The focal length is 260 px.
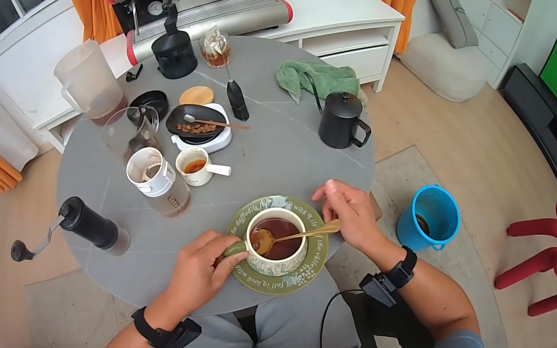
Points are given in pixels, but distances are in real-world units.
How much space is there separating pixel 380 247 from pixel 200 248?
260 mm

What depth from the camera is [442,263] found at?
964mm

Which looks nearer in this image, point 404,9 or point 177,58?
point 177,58

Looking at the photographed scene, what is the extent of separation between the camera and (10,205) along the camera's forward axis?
991 mm

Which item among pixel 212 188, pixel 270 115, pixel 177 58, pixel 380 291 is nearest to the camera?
pixel 380 291

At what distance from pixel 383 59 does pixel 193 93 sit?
3.776ft

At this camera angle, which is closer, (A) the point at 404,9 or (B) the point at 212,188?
(B) the point at 212,188

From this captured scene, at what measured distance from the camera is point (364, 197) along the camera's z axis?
38.6 cm

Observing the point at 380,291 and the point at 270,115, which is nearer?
the point at 380,291

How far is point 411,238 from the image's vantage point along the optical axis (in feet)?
3.402

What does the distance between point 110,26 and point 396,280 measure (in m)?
1.412

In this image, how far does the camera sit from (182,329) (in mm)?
322

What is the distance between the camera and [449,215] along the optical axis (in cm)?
86.8

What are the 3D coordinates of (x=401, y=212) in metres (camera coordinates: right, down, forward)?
(0.587, 0.178, 1.125)

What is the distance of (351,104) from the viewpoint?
479 millimetres

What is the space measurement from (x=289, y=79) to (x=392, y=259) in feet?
1.457

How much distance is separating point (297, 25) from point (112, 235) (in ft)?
3.204

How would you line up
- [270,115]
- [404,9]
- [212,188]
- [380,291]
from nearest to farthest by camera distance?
[380,291]
[212,188]
[270,115]
[404,9]

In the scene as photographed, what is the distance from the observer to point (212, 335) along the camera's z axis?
1.548 ft

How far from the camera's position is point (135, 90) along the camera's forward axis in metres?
0.654

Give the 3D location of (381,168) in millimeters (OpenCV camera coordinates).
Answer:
(530, -28, 1262)

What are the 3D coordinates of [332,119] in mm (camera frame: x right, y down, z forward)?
(108, -106, 497)

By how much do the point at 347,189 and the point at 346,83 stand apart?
319 millimetres
